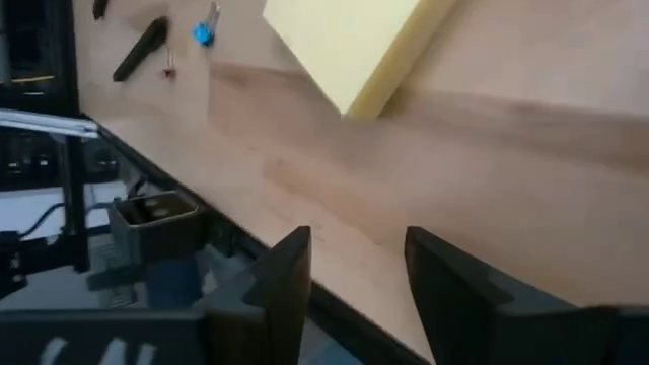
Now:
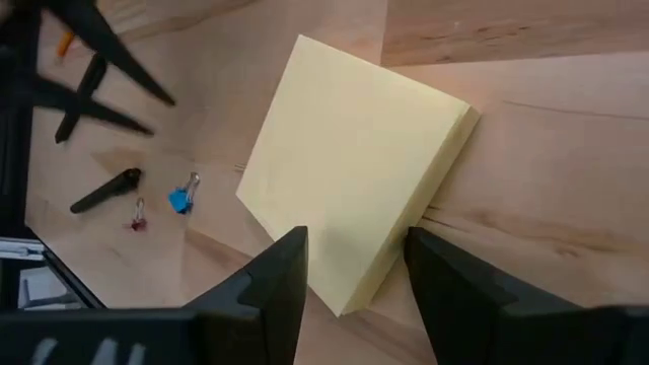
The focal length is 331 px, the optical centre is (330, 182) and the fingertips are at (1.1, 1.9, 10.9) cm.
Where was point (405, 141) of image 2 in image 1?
out of view
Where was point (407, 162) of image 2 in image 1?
out of view
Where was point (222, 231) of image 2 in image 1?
[242, 54]
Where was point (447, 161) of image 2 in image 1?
out of view
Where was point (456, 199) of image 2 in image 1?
out of view
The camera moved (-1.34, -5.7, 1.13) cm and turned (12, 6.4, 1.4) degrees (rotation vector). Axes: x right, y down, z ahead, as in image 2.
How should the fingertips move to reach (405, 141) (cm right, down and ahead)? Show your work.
Match in image 1: out of view, so can't triangulate
Depth by eye ≈ 9.6 cm
Right of the camera = (x - centre x) * depth / focal length = (405 - 330) * 9.6 / 331 = 2.2 cm
Down from the camera = (y - centre y) * depth / focal length = (141 - 182) * 9.6 / 331 = -1.2 cm
From the fingertips = (right, down, depth) - fingertips = (2.2, -1.2, 9.6) - (1.1, 1.9, 10.9) = (1.1, -3.1, -1.3) cm
Between the fingers? no
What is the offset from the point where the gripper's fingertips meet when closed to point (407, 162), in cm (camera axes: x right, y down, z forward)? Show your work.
Match in image 1: out of view, so can't triangulate
Depth by eye ≈ 9.6 cm
Right of the camera = (x - centre x) * depth / focal length = (407 - 330) * 9.6 / 331 = 2.2 cm
Down from the camera = (y - centre y) * depth / focal length = (162 - 182) * 9.6 / 331 = -0.6 cm
From the fingertips = (right, down, depth) - fingertips = (2.2, -0.6, 9.6) - (1.1, 1.9, 10.9) = (1.1, -2.5, -1.3) cm
Between the fingers? no
